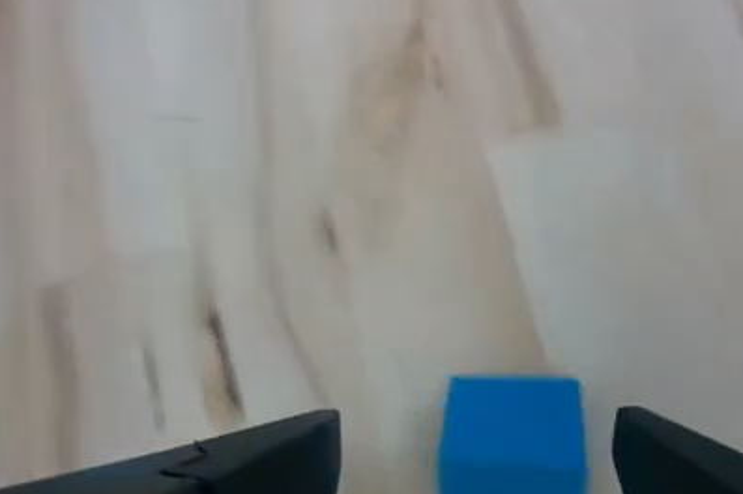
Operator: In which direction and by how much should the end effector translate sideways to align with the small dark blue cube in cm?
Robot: right 0.8 centimetres
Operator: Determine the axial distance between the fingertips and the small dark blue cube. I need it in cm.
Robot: 0.8 centimetres
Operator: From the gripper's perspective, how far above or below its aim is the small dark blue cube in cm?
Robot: down 1.1 centimetres
